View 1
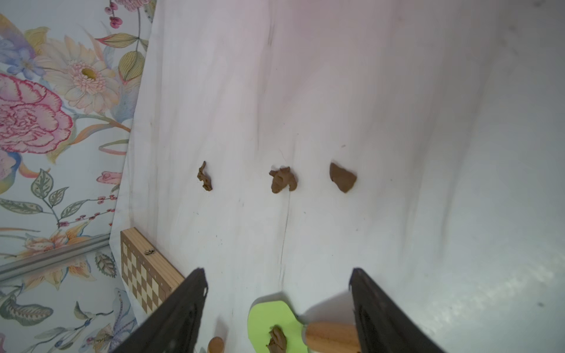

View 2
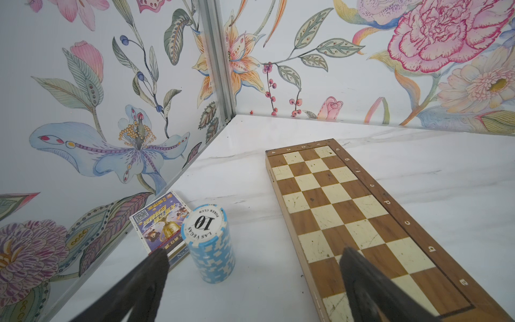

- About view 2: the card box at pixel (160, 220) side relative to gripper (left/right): Left
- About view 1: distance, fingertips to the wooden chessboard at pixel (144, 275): 442 mm
